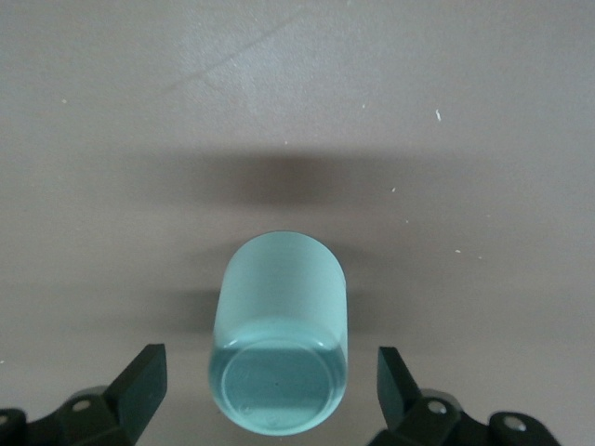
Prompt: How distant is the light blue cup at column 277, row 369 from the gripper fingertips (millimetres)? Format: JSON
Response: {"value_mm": 35}

